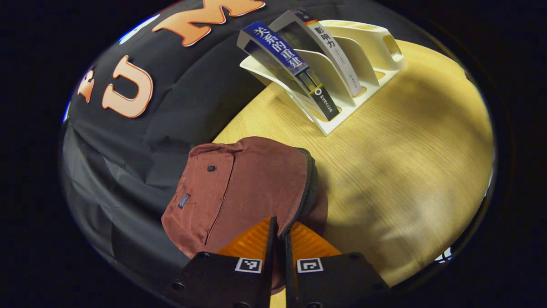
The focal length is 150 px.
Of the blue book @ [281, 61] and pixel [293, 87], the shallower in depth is the blue book @ [281, 61].
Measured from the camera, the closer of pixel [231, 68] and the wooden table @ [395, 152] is the wooden table @ [395, 152].
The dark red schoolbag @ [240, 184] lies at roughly 22 cm from the camera.
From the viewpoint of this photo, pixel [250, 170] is 22 cm away.
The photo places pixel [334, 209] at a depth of 17 cm.
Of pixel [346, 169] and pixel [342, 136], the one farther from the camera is pixel [342, 136].
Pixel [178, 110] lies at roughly 48 cm from the camera.
